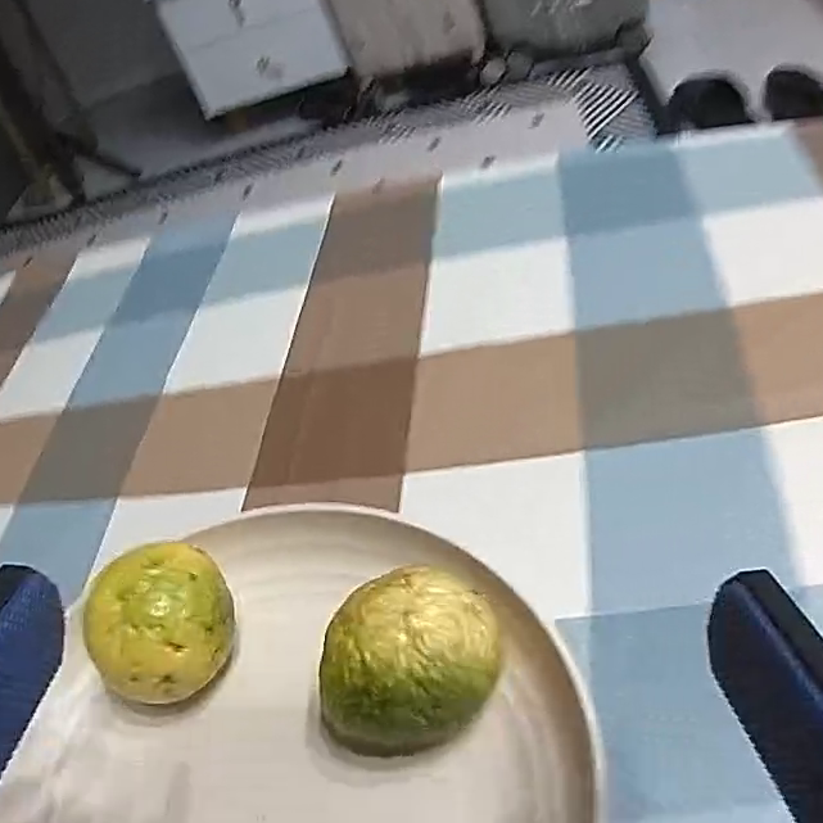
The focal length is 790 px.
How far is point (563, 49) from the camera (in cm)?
152.1
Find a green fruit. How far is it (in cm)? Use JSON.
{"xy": [410, 654], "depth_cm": 18.6}
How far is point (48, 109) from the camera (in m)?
2.101
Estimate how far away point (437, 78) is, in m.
1.627
